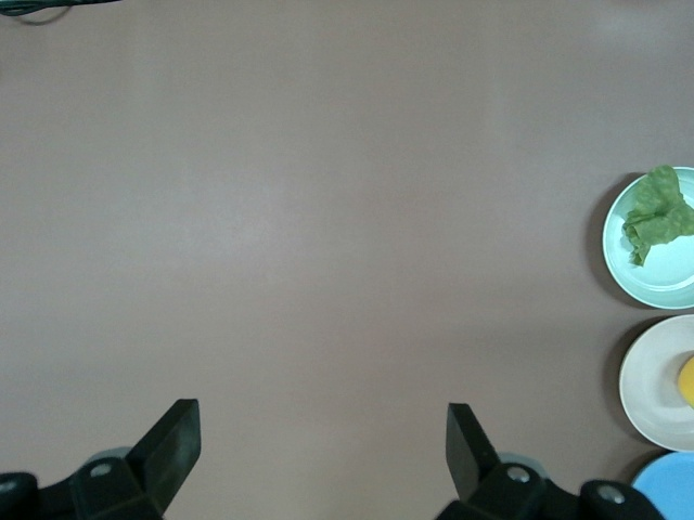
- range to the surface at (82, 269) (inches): 24.6
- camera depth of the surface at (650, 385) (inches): 23.2
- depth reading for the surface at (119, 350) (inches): 24.8
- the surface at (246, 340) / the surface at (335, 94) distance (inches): 15.1
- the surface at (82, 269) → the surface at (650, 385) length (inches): 33.1
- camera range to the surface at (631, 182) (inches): 23.1
